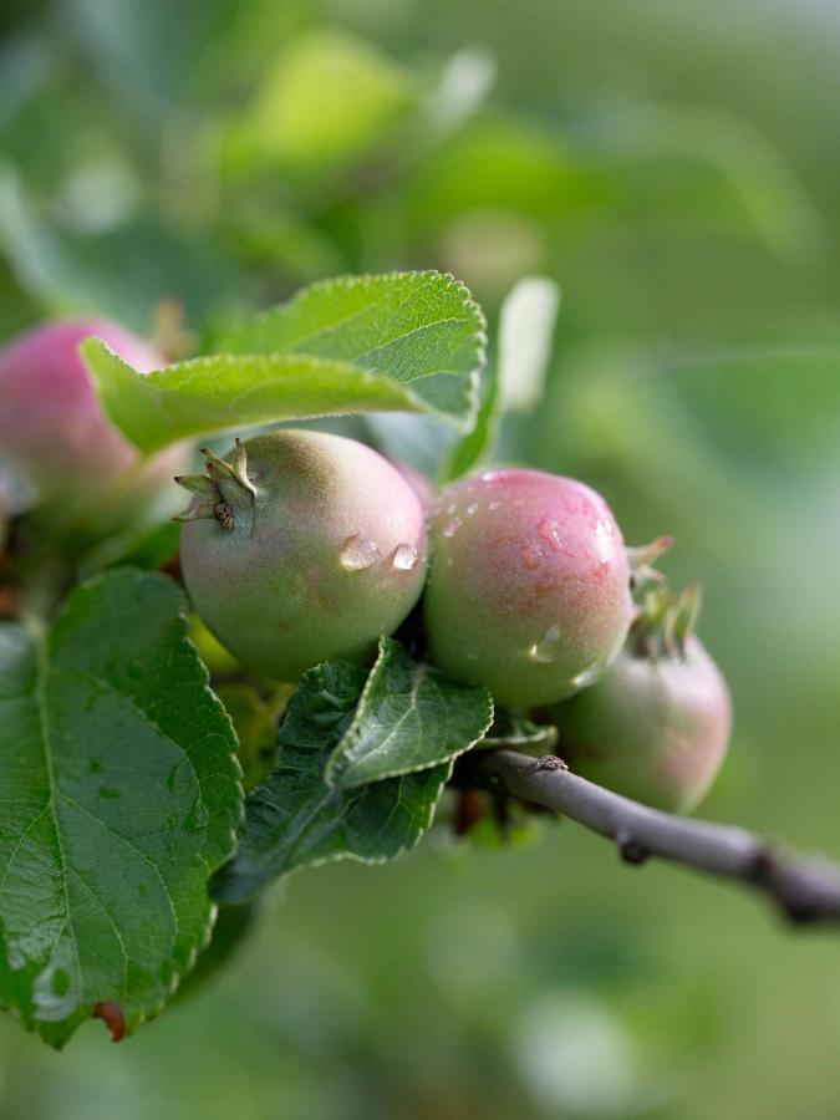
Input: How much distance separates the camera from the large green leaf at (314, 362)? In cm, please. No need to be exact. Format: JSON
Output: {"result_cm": 22}
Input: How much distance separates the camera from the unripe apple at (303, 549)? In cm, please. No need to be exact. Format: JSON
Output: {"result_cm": 23}
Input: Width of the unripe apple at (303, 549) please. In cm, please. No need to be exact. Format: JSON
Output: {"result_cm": 3}
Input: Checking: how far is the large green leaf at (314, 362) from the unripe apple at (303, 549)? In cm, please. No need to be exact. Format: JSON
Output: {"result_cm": 2}
